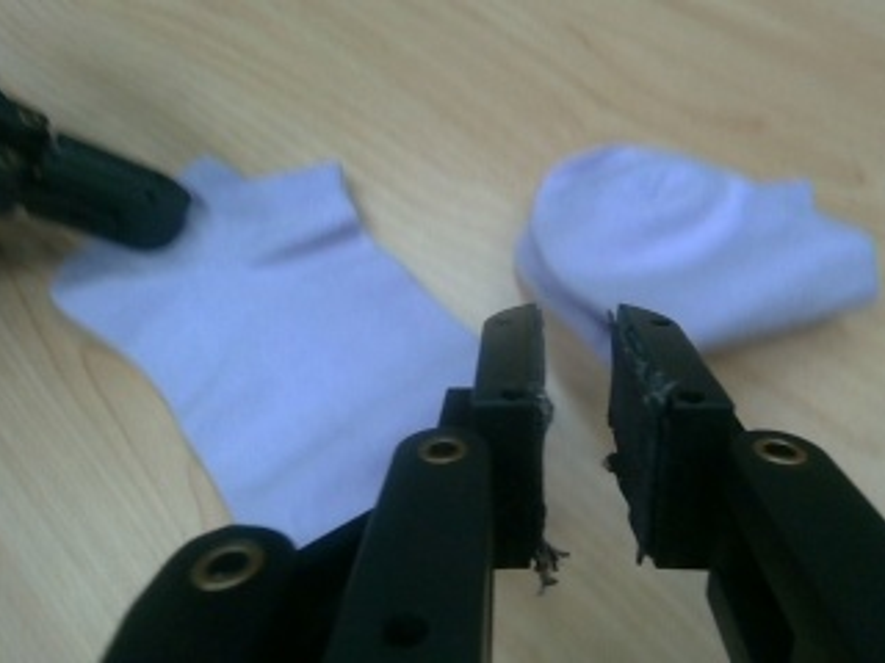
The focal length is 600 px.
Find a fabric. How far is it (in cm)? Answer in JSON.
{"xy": [681, 241], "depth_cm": 17.7}
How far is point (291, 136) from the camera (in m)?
0.23
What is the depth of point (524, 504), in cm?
7.6
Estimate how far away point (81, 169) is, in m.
0.18
